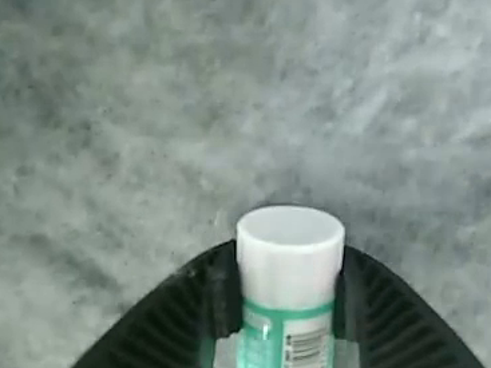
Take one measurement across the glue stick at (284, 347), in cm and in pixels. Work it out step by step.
Actual size ~ 1.8 cm
Opposite edges: (239, 347), (333, 349)
Size in the image = sqrt((333 - 239)**2 + (349 - 347)**2) = 94 px
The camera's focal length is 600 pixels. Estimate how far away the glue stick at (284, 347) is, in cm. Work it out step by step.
Depth = focal length * actual size / size in the image = 600 * 1.8 / 94 = 11.5 cm
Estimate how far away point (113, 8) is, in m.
0.105
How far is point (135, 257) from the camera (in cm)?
12.3
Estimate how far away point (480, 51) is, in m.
0.107
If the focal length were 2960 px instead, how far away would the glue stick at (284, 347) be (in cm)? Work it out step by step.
Depth = focal length * actual size / size in the image = 2960 * 1.8 / 94 = 56.7 cm
